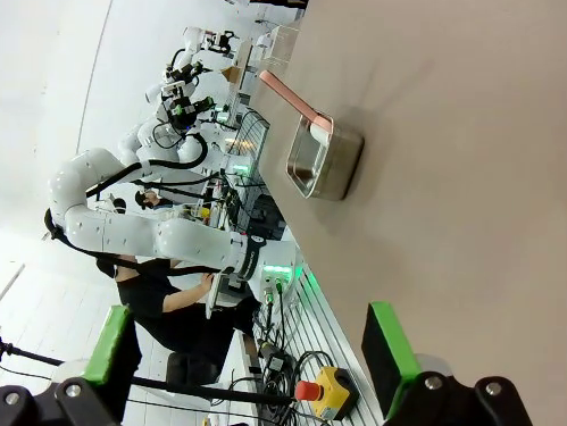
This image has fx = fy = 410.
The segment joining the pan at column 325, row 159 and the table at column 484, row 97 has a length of 258 millimetres.
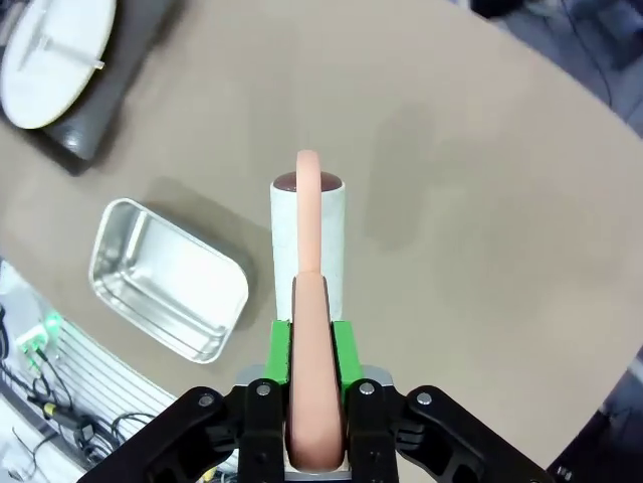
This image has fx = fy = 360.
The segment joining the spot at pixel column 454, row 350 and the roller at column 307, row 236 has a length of 291 millimetres.
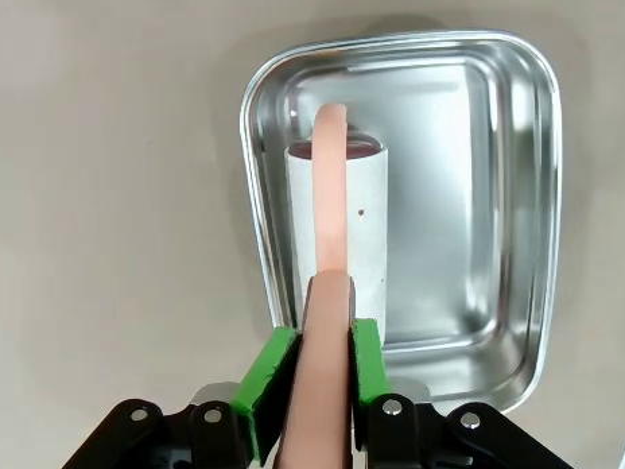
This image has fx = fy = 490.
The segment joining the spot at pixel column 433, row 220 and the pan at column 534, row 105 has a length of 84 millimetres.
